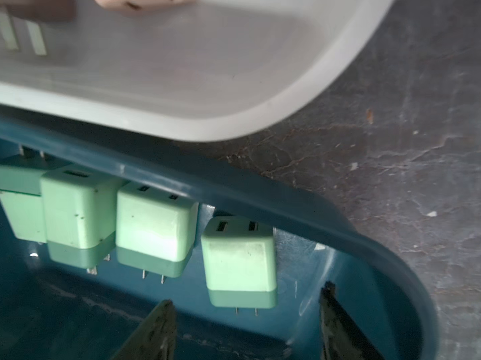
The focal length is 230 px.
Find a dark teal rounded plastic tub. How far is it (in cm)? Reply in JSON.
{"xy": [31, 323], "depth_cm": 15.4}
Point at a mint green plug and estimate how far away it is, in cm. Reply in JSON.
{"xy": [239, 249], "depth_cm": 12.2}
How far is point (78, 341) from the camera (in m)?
0.152
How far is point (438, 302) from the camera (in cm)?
14.9
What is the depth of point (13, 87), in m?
0.064
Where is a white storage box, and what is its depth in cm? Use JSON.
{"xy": [172, 54], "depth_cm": 11.4}
